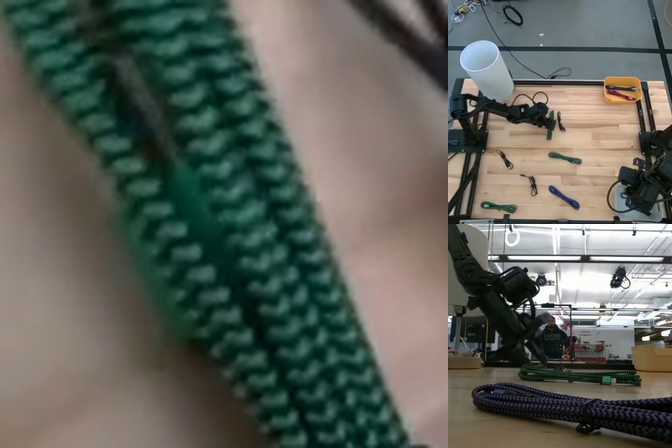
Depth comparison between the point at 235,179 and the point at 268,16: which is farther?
point at 268,16
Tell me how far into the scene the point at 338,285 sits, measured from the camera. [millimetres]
99
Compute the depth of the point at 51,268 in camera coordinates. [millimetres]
102
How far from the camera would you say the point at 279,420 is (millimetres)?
95
